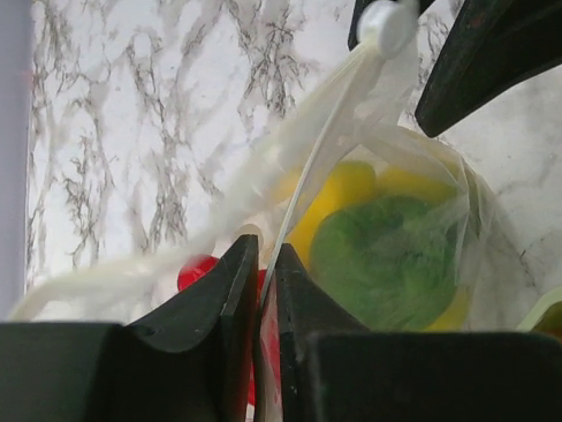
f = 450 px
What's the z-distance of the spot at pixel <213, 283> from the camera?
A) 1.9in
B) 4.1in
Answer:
B)
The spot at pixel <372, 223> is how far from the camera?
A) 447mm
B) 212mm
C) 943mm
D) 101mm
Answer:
B)
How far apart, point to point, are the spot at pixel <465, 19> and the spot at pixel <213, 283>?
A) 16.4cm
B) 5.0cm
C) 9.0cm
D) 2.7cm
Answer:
C)
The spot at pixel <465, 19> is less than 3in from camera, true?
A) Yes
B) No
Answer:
B)
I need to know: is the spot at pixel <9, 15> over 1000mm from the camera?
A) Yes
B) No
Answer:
B)
